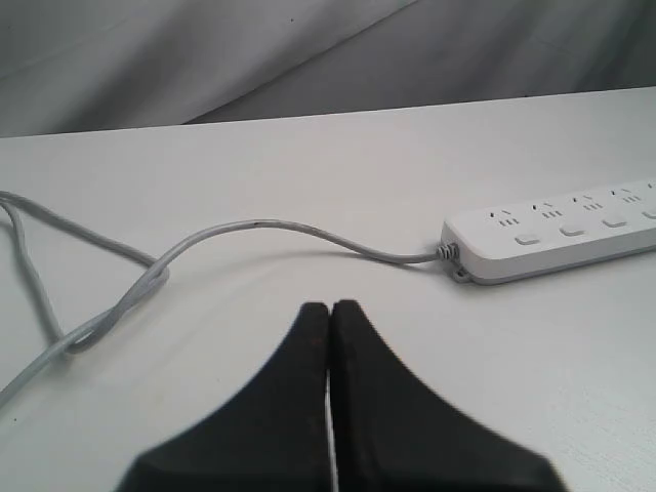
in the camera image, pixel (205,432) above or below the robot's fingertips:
Below.
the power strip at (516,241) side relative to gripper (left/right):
Right.
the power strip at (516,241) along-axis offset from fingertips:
10.1 inches.
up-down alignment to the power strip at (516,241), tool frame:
Down: 3.0 inches.
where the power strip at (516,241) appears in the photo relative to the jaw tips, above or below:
Above.
